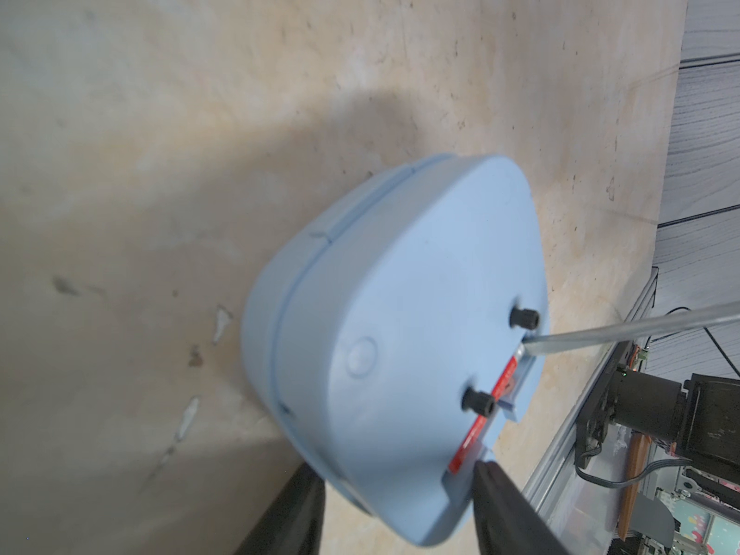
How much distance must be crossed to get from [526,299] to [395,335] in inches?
2.20

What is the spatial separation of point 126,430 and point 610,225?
0.369 m

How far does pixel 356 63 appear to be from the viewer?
8.7 cm

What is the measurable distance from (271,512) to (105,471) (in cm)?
3.4

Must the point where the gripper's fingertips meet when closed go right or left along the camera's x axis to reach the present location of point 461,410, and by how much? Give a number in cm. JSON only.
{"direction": "right", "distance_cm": 1.8}

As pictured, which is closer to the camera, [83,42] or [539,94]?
[83,42]

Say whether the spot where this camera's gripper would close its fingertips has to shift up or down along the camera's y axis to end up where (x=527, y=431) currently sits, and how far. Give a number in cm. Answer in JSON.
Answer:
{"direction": "down", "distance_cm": 5.0}

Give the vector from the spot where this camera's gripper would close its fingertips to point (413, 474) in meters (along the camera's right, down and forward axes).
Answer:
(0.004, -0.014, -0.026)

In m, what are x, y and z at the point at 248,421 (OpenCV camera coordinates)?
(-0.031, 0.035, 0.080)

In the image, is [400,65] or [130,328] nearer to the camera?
[130,328]

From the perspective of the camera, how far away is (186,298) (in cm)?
6.8

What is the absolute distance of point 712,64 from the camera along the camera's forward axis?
1.365 ft

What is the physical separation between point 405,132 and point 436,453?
0.290 feet

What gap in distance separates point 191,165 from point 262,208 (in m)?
0.016

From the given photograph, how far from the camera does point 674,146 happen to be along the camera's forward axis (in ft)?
1.517

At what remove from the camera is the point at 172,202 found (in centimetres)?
6.5

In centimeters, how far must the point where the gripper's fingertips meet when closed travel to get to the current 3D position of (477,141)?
12.1

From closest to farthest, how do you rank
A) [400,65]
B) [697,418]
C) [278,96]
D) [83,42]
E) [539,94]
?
[83,42] < [278,96] < [400,65] < [539,94] < [697,418]

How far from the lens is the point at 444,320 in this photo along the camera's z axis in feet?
0.224

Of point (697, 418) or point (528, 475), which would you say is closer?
point (528, 475)

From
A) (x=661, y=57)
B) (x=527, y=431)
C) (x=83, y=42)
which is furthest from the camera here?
(x=661, y=57)

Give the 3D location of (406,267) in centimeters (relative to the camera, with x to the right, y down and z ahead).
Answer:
(0.7, -0.2, 6.0)

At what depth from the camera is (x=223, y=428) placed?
0.251 ft

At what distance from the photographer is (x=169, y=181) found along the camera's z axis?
0.210 ft

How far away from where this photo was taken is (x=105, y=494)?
0.063m

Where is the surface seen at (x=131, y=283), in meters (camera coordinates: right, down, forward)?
(-0.045, 0.001, 0.062)

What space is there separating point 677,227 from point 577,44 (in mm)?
507
